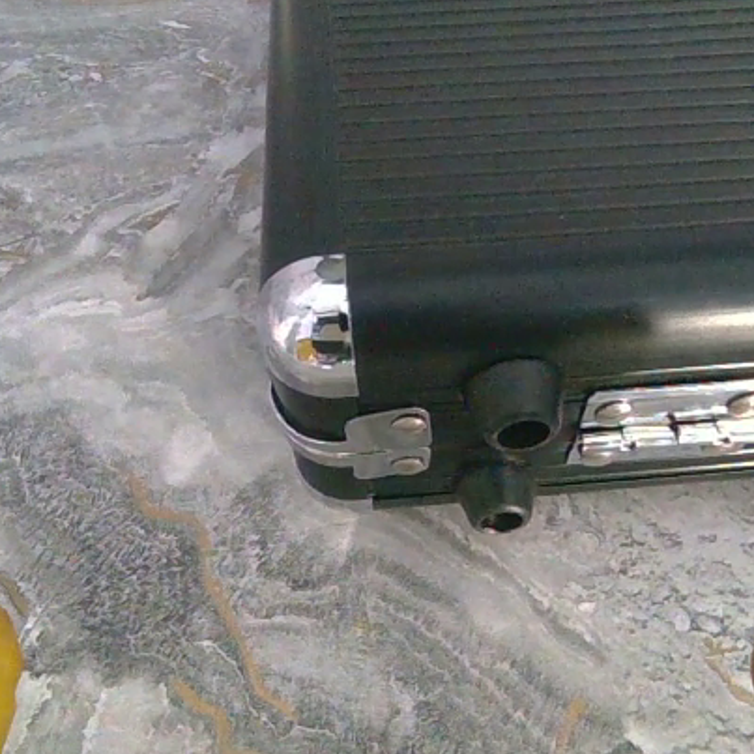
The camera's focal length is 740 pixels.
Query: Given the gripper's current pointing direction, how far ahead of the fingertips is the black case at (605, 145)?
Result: 55 mm in the pointing direction.
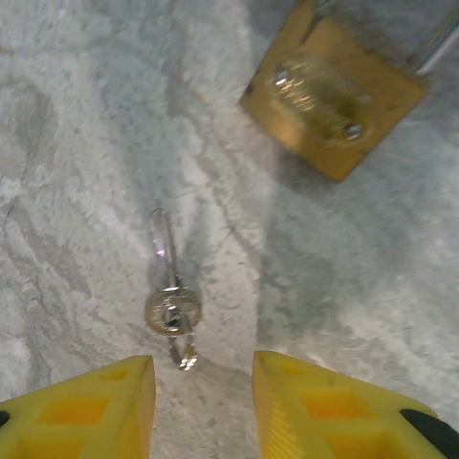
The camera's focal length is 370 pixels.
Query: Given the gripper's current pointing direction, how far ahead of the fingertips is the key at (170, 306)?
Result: 14 mm in the pointing direction.
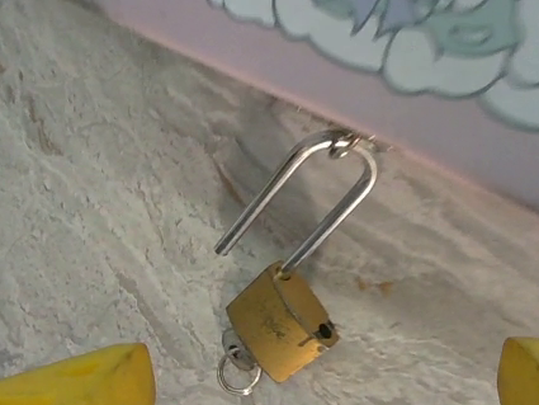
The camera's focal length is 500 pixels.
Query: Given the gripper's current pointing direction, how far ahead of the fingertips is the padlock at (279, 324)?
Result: 46 mm in the pointing direction.
